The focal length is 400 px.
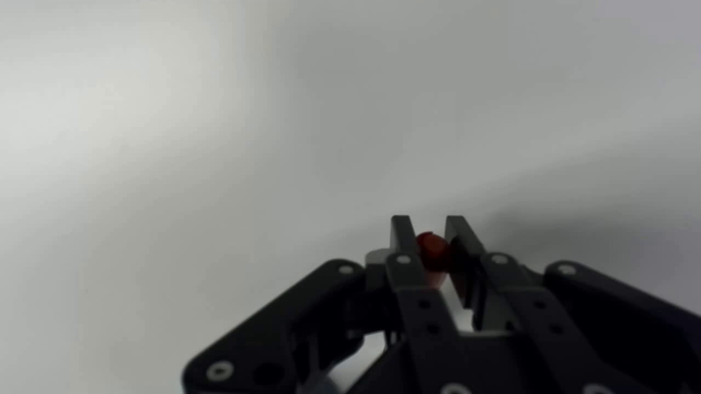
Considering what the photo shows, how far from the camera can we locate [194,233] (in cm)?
24.3

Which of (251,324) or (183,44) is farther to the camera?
(183,44)

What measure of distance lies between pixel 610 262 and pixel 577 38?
13.0cm

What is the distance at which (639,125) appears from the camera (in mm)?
224

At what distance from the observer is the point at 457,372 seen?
2.91 inches

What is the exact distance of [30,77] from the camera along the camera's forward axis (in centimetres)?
22.9

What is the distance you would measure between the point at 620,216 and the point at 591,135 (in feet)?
0.168

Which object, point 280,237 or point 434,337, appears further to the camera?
point 280,237

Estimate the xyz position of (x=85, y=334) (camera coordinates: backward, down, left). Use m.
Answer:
(-0.256, 0.086, 0.170)

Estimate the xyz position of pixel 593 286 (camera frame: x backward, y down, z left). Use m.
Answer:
(-0.112, 0.025, -0.067)

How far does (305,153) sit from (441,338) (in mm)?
164

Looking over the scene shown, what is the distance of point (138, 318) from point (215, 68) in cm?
16.2

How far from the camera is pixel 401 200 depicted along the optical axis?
23.5 cm

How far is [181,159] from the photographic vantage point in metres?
0.235

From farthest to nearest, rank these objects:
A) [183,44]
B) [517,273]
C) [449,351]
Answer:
[183,44] > [517,273] > [449,351]

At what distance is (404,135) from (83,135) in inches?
7.35

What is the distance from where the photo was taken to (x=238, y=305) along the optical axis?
0.249m

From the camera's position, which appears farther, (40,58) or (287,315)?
(40,58)

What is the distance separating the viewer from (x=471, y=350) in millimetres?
89

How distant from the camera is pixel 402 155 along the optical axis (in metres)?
0.231

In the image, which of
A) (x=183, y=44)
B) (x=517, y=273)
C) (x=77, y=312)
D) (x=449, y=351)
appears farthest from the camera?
(x=77, y=312)

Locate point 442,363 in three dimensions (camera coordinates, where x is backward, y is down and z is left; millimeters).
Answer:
(-76, 31, -17)

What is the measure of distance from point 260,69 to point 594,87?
185mm
